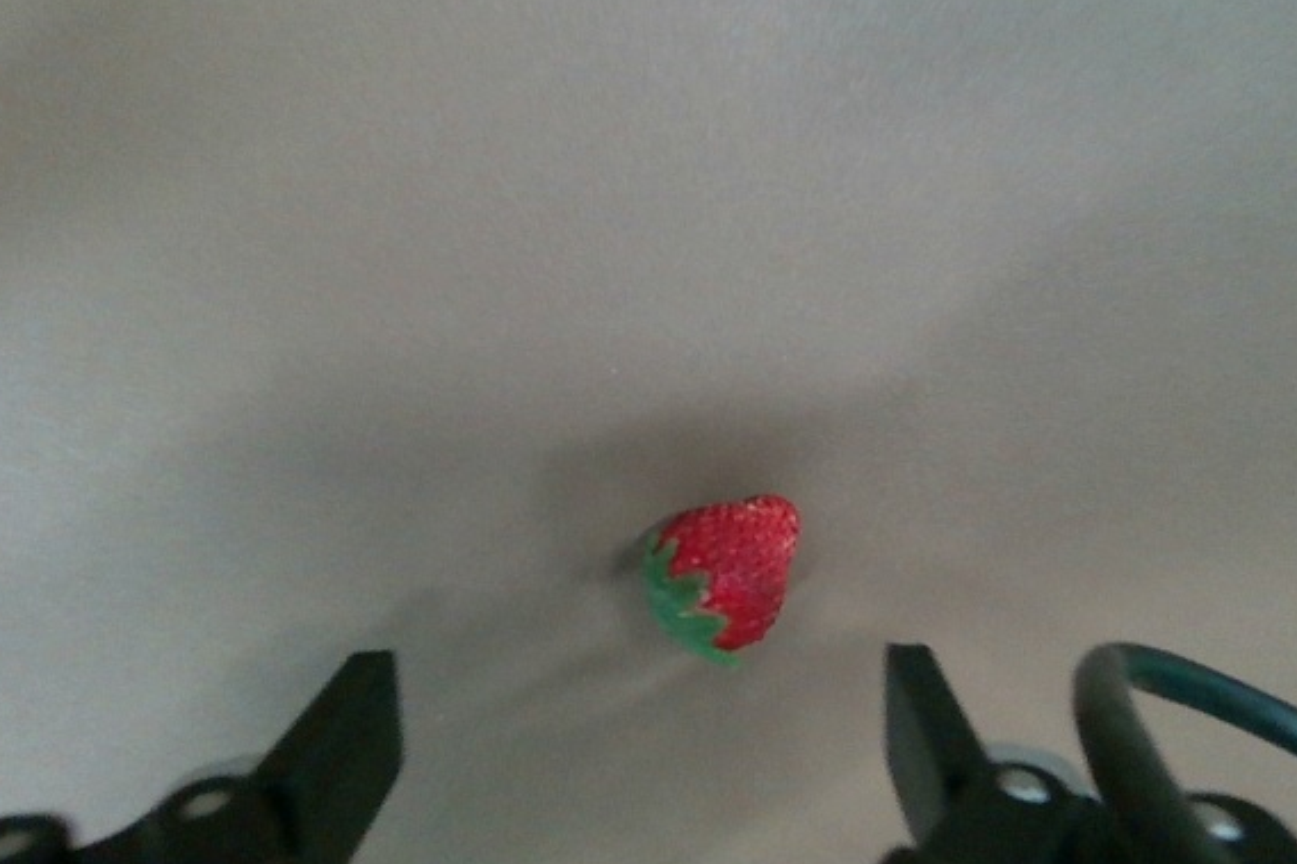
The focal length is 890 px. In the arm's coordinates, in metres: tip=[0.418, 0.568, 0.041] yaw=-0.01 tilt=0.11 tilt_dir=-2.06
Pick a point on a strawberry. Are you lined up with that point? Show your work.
Strawberry: at (719, 564)
Going straight down, the gripper lands at: (655, 595)
Gap right in the image ≈ 0.014 m
Gap up in the image ≈ 0.008 m
Image right, in the arm's axes = (cos(yaw), sin(yaw)) = (cos(-0.01), sin(-0.01)) = (1.000, -0.010)
Image up, in the arm's axes = (-sin(yaw), cos(yaw)) = (0.010, 1.000)
Move = gap right * image right + gap up * image up = 0.014 * (1.000, -0.010) + 0.008 * (0.010, 1.000) = (0.014, 0.008) m
Goal = tip + move = (0.418, 0.568) + (0.014, 0.008) = (0.432, 0.576) m
Length of the move = sqrt(0.014^2 + 0.008^2) = 0.016 m
Lined up (within 0.02 m)? 0.016 < 0.02, so yes
